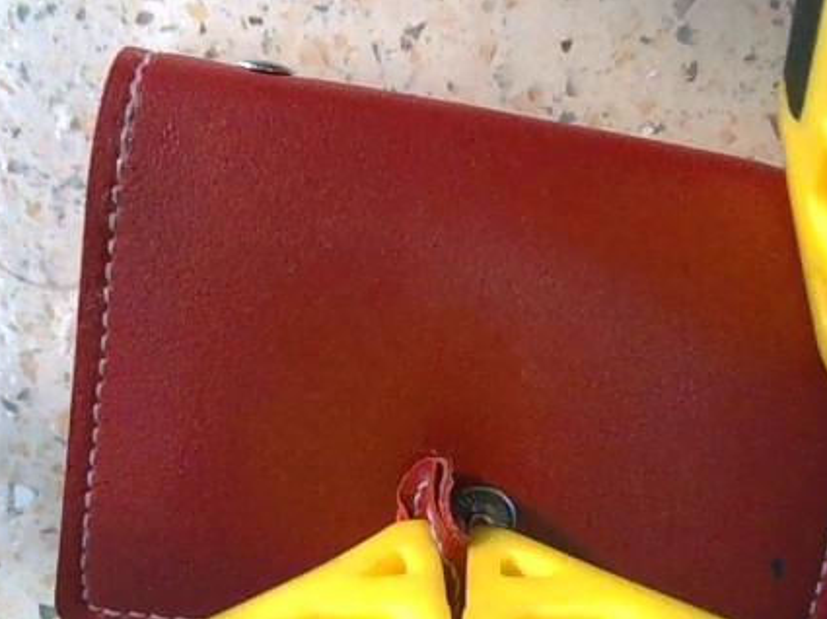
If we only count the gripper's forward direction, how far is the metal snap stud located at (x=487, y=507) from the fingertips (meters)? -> About 0.005 m, forward only.
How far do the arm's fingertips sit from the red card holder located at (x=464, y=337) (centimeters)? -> 2.8 cm from the fingertips.
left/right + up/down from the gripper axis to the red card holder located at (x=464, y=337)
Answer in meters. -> It's 0.001 m right and 0.026 m up.
